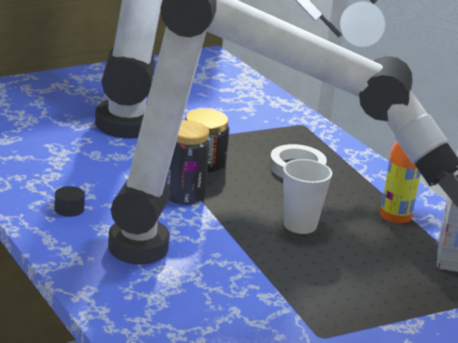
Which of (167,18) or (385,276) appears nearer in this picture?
(167,18)

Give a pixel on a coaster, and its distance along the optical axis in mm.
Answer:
[362, 24], 2030 mm

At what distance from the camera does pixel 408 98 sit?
1590 millimetres

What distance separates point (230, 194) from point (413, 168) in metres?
0.333

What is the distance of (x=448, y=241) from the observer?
1737 mm

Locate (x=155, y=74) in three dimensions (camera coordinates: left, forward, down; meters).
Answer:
(0.109, 1.570, -0.144)

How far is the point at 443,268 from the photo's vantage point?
1761mm

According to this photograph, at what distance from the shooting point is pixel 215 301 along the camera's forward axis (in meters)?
1.625

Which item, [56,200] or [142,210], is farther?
[56,200]

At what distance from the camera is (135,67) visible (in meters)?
2.025

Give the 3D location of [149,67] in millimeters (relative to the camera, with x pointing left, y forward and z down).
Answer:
(155, 2055, -202)

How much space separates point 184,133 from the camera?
182.3cm

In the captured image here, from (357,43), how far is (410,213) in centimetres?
36.1

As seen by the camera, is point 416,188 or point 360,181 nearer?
point 416,188

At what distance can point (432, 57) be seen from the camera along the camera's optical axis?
4799mm

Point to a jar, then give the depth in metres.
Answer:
[189,163], 1.831 metres

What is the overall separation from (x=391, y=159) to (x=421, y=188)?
190 mm

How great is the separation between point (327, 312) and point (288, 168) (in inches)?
11.82

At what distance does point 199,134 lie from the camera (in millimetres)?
1823
